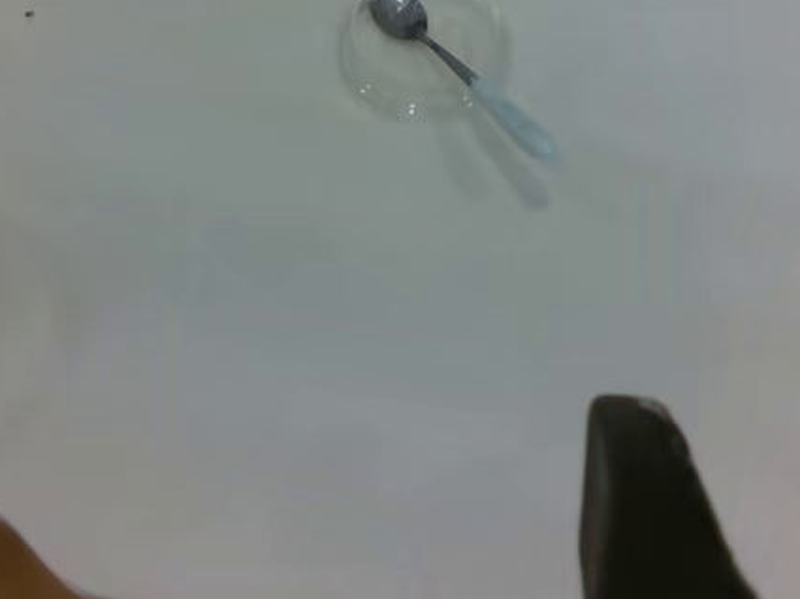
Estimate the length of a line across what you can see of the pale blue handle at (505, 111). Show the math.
True size ≈ 5.5 cm
Edges: (476, 81), (553, 159)
Size in the image = sqrt((553 - 476)^2 + (159 - 81)^2) = 110 px
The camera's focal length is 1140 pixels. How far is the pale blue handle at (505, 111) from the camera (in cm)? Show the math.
Depth = focal length * true size / size in the image = 1140 * 5.5 / 110 = 57.0 cm
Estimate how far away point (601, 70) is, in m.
0.567
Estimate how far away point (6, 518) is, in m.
0.454
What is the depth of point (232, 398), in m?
0.479
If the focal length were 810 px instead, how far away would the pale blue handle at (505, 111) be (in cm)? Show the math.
Depth = focal length * true size / size in the image = 810 * 5.5 / 110 = 40.5 cm
